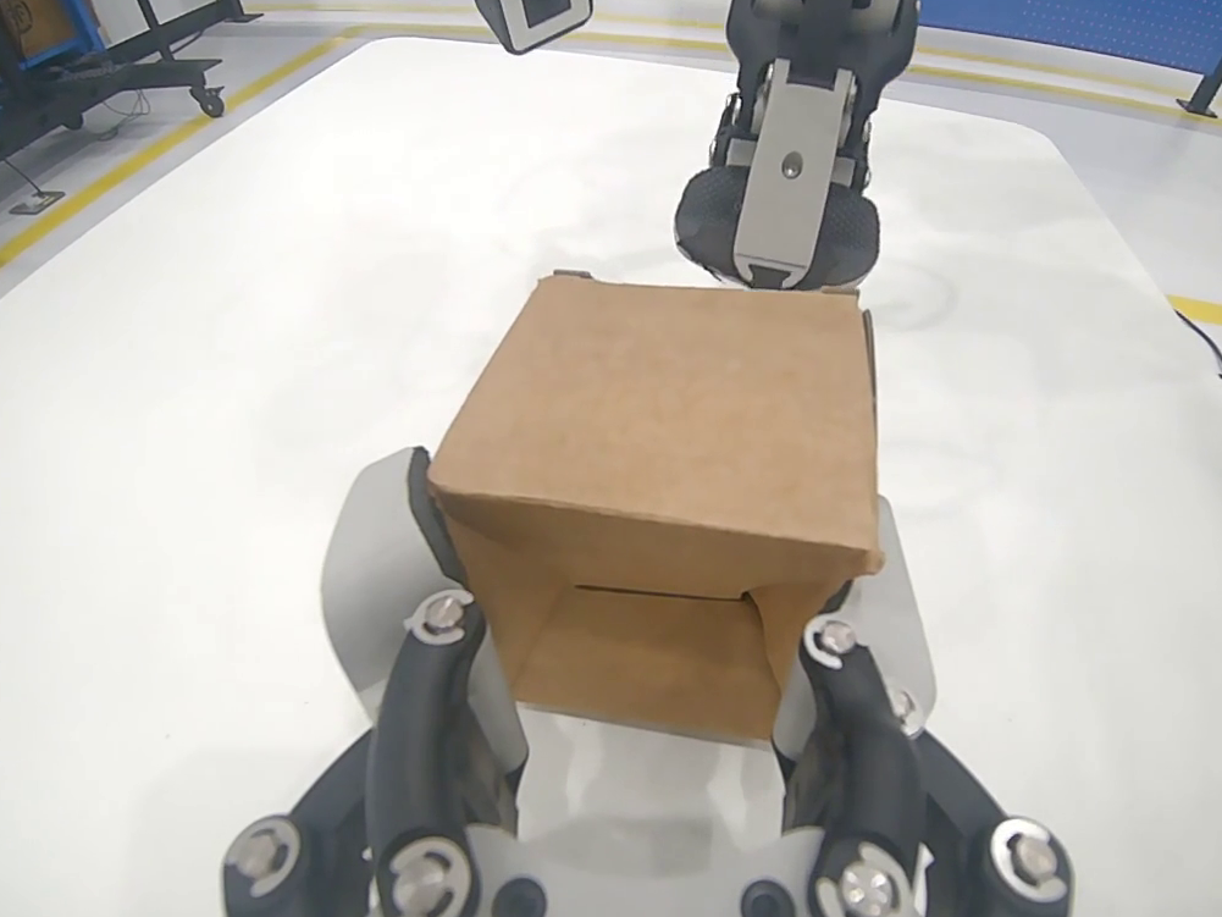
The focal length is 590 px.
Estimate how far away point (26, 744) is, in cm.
14.3
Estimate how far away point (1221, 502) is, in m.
0.227
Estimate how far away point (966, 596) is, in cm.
19.2
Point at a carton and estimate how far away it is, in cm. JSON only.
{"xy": [673, 416], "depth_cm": 11.0}
